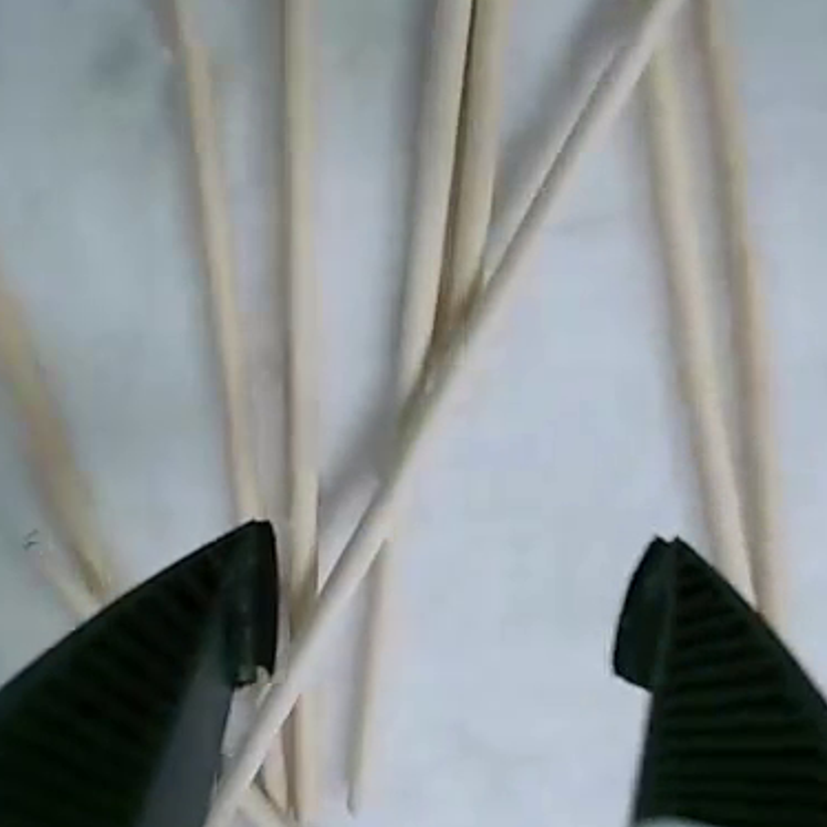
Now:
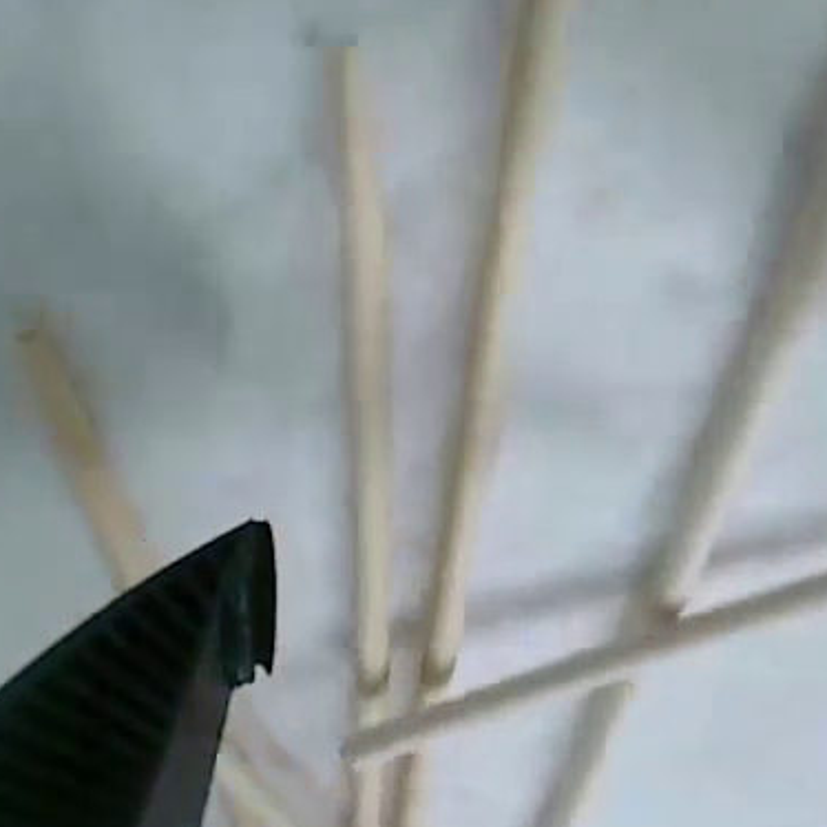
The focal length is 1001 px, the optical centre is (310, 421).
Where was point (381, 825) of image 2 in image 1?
[281, 735]
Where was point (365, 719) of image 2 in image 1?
hidden
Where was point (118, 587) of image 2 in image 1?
[4, 467]
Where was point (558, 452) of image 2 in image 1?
[358, 285]
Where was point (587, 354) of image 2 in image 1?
[361, 190]
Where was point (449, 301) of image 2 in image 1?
[244, 153]
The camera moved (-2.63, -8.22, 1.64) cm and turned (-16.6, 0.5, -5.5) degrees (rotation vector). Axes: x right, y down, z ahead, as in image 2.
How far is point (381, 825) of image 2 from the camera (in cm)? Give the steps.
Match in image 1: (281, 735)
Lens distortion: small
Corrected for the turn = (281, 735) rotated by (16.6, -0.5, 5.5) degrees = (259, 431)
Shift in y = 431 - 825 = -394 px
Pixels from centre = 431 - 421 = 10 px
Depth = (focal length · move down - pixels from centre · move ahead) / shift = (1001 · (-8.22) - 10 · 1.64) / (-394) = (-8228.22 - 16.4) / (-394) = -8244.62 / (-394) = 20.9 cm
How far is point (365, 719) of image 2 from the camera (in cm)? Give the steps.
Match in image 1: hidden, so can't triangulate
Depth by eye ≈ 19.1 cm
